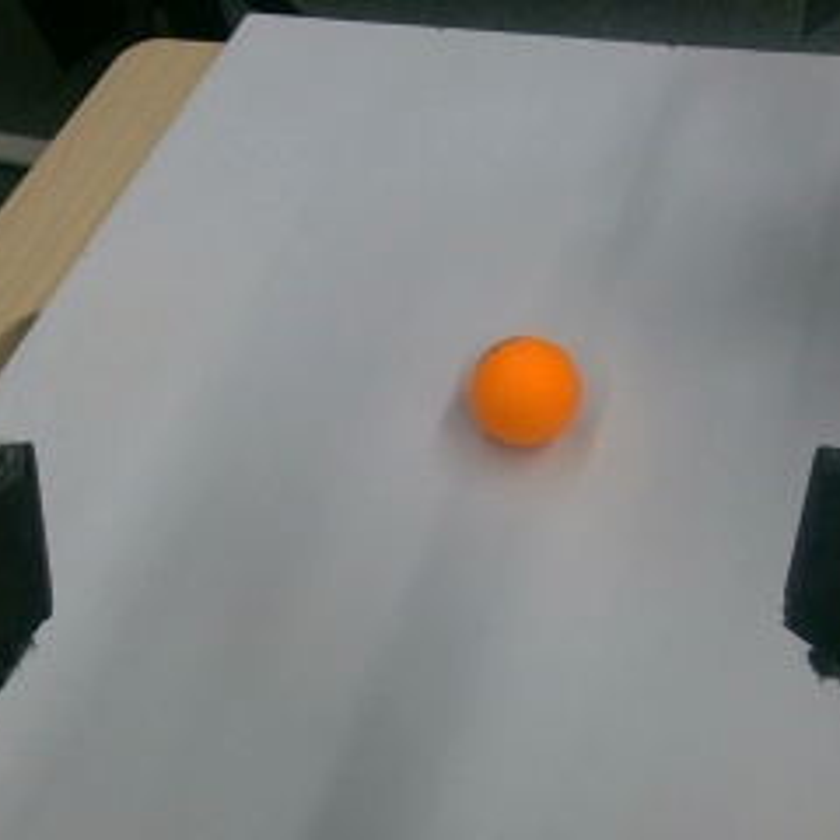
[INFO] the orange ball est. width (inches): 1.5
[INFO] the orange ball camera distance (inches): 10.5
